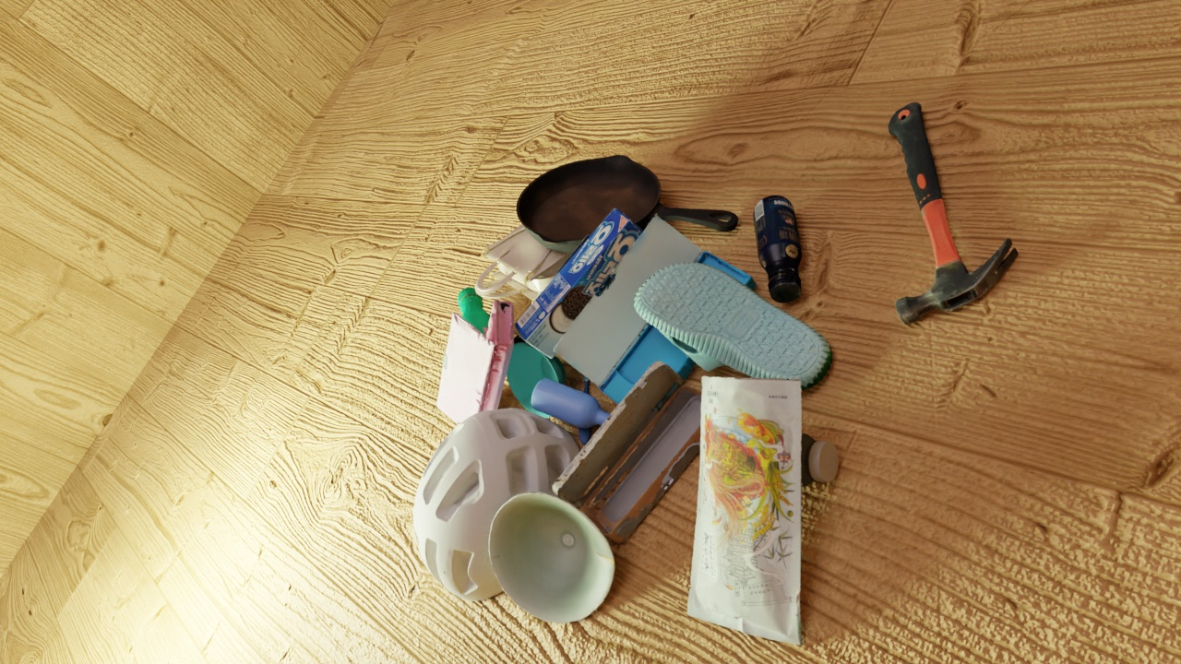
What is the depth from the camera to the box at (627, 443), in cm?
106.6
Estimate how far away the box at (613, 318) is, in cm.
116.4
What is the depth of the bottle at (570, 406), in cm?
118.6
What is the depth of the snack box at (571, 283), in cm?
120.1
